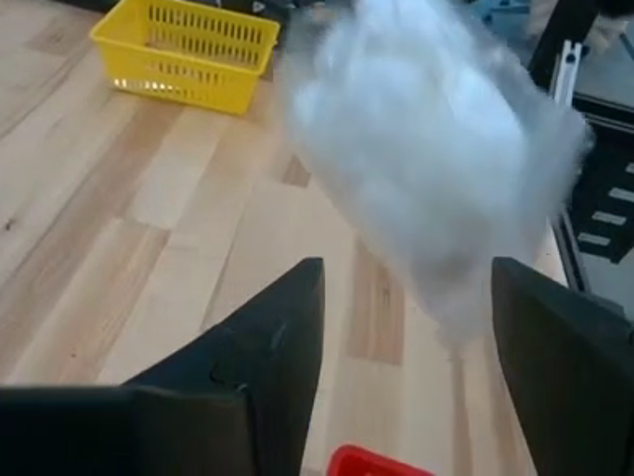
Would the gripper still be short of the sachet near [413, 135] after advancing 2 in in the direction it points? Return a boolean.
False
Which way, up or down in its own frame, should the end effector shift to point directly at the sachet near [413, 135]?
Up
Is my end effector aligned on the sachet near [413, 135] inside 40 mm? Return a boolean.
True
